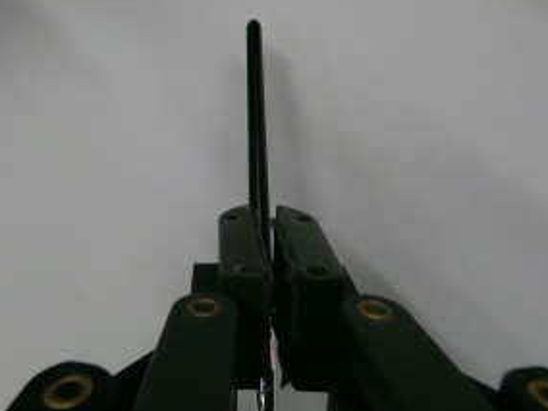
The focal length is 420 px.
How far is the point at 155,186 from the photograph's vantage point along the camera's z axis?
0.506 feet

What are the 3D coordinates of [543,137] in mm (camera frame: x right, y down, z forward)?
(90, -23, 153)

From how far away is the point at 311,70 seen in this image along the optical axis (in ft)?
0.563

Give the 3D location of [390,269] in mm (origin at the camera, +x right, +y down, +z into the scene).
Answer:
(36, 20, 137)

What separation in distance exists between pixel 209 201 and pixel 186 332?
0.091m

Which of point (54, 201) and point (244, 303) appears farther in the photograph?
point (54, 201)

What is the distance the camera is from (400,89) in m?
0.165

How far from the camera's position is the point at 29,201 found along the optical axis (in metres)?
0.154

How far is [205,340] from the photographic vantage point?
0.198ft

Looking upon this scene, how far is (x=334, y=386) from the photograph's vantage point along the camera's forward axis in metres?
0.075

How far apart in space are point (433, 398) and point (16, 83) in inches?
8.02

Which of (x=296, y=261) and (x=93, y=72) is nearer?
(x=296, y=261)

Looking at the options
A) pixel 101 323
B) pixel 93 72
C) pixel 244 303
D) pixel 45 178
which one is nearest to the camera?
pixel 244 303

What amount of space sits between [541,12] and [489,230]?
96 mm

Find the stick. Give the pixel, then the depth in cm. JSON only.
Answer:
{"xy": [255, 122], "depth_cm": 15.2}

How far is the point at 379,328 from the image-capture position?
0.067m

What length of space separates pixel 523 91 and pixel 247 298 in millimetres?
139

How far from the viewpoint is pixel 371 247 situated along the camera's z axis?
0.459 ft
